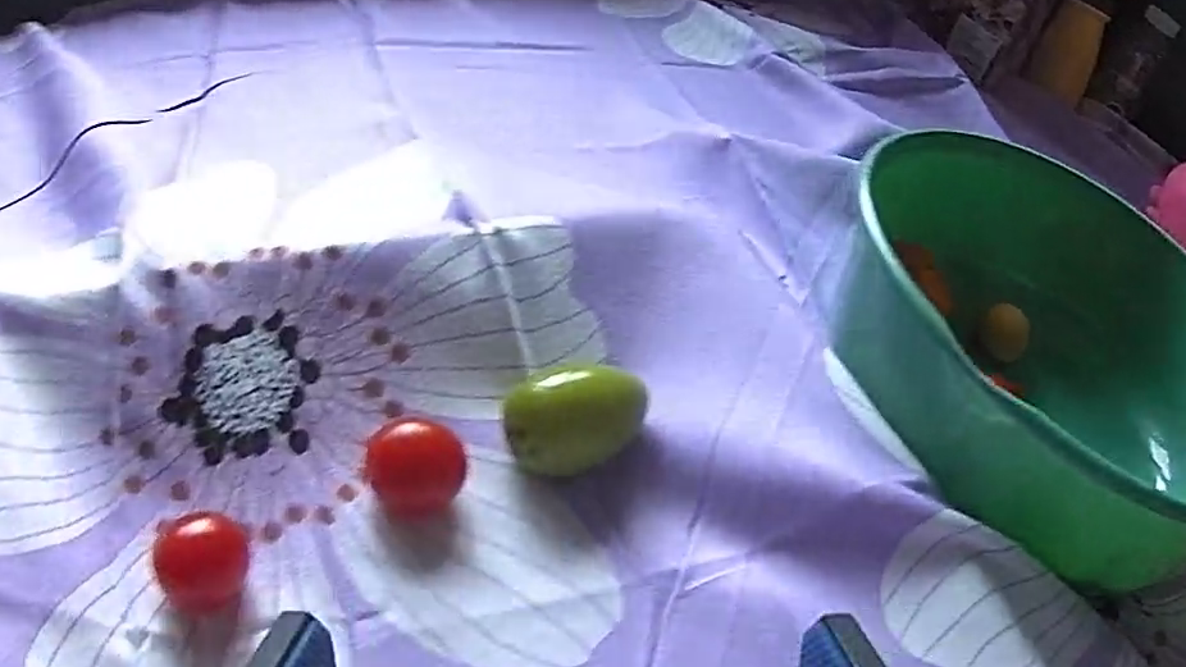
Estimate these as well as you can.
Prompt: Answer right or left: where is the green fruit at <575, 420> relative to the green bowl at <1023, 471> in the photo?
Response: Left.

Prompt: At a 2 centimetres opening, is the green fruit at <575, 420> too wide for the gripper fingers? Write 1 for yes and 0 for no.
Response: 1

